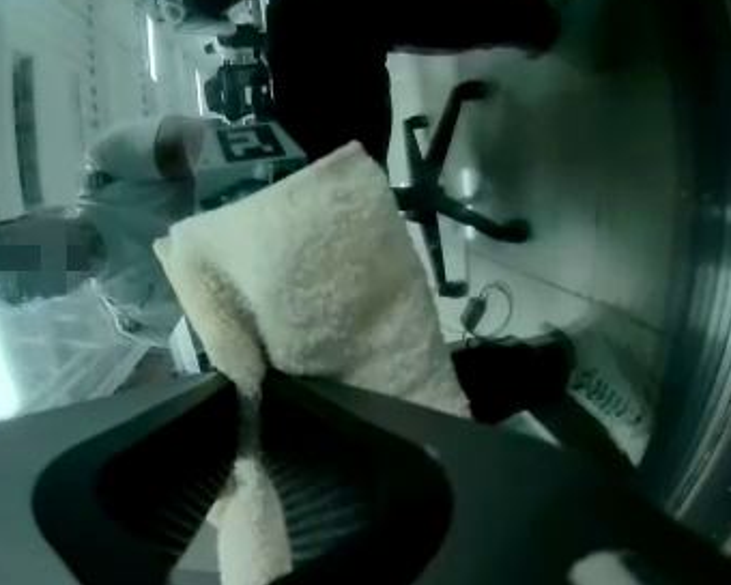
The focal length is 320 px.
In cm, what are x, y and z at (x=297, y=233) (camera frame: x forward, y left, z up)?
(9.6, 2.0, 1.8)

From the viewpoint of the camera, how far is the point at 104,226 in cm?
45.1

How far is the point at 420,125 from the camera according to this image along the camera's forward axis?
3.701 feet

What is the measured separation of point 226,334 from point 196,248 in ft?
0.097

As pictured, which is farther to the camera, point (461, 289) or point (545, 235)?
point (461, 289)

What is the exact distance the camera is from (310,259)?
9.8 centimetres

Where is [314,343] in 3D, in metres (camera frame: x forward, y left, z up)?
(0.104, 0.015, -0.016)

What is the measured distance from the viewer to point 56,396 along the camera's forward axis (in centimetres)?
202.6

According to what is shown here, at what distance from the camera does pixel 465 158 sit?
3.094ft

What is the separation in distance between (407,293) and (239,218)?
6.0 cm

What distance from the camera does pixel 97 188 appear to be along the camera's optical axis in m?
0.436

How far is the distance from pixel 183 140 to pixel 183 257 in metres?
0.469

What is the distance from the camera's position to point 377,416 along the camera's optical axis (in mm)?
78

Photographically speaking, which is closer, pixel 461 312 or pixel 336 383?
pixel 336 383

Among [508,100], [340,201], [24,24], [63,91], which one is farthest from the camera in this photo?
[63,91]

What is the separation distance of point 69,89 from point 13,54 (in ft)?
2.311

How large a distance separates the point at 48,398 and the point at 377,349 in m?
3.288

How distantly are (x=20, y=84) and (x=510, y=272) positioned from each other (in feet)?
11.181

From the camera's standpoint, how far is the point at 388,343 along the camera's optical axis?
115 mm

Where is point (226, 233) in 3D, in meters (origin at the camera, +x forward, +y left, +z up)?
(0.095, 0.043, 0.018)

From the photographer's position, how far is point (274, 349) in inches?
4.02

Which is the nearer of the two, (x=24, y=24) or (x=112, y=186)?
(x=112, y=186)

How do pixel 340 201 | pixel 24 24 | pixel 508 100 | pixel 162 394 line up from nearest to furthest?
pixel 162 394
pixel 340 201
pixel 508 100
pixel 24 24
